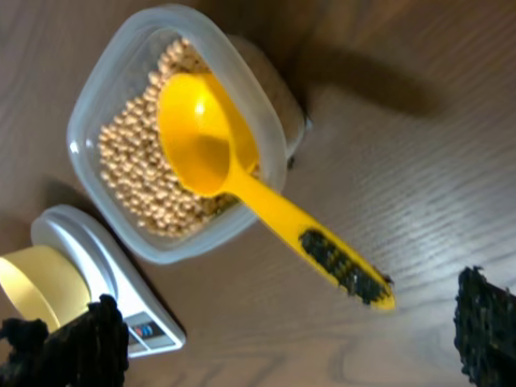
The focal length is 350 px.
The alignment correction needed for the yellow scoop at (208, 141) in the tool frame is 4.1 cm left and 1.3 cm up.
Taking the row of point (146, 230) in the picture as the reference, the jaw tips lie below it.
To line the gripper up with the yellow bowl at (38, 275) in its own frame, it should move 25.4 cm left and 16.1 cm down.
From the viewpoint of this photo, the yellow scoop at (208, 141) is 20.3 cm away.
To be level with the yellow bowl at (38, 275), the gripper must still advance 22.1 cm.
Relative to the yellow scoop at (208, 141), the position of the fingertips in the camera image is lower.
